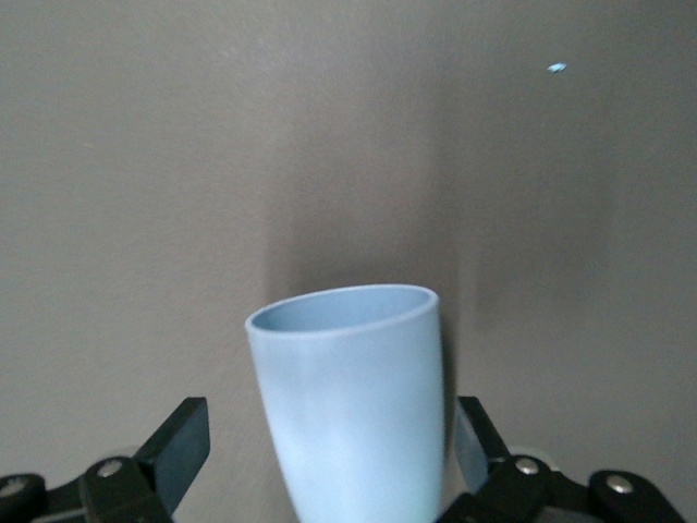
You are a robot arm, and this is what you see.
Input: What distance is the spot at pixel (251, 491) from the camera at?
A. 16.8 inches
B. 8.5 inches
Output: B
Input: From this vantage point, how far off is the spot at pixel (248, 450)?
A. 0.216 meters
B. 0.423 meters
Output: A
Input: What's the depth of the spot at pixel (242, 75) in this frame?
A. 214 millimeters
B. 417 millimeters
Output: A
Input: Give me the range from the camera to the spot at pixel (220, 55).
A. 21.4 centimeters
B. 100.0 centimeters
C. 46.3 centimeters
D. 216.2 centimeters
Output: A
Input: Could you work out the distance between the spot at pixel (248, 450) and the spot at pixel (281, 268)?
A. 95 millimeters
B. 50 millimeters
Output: A
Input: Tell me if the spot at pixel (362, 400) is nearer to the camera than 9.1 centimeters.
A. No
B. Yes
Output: A
